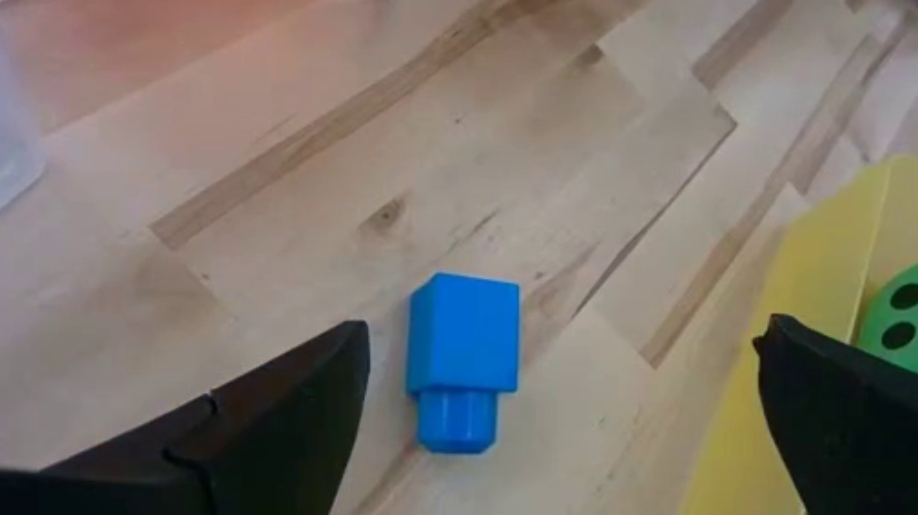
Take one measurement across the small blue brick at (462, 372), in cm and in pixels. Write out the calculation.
True span: about 5.9 cm
Opposite edges: (459, 453), (466, 275)
Span in pixels = sqrt((466 - 459)^2 + (453 - 275)^2) = 178 px
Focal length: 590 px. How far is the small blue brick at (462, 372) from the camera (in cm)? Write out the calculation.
Distance from the camera = focal length * true span / span in pixels = 590 * 5.9 / 178 = 19.6 cm
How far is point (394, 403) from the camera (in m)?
0.213
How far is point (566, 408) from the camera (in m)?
0.239
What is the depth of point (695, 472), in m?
0.253
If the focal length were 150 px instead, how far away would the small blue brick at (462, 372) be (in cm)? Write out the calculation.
Distance from the camera = focal length * true span / span in pixels = 150 * 5.9 / 178 = 5.0 cm
